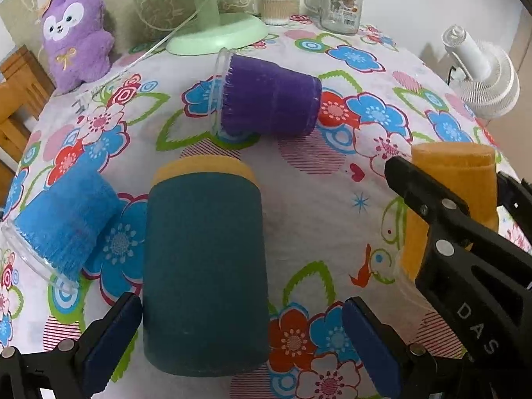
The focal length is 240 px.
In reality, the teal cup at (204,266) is 6.2 cm wide.
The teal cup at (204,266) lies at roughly 10.3 cm from the camera.
